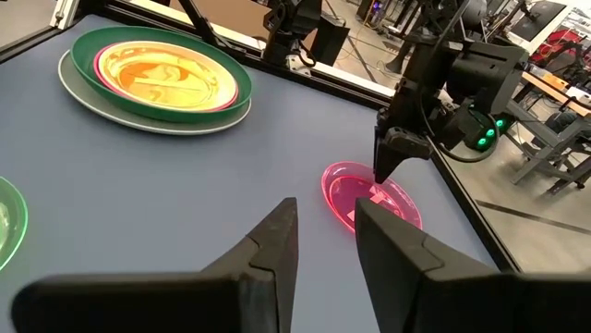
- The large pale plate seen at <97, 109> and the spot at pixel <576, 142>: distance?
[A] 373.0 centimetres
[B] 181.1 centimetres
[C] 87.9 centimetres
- A
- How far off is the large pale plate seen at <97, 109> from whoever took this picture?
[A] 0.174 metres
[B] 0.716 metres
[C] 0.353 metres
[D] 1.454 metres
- C
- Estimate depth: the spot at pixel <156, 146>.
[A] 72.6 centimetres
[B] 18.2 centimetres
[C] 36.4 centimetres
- C
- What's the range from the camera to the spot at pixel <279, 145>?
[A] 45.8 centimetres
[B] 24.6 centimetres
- A
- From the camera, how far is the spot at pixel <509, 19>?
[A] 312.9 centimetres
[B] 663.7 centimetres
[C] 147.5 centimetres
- A
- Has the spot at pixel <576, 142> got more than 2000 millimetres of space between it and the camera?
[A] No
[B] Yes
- B
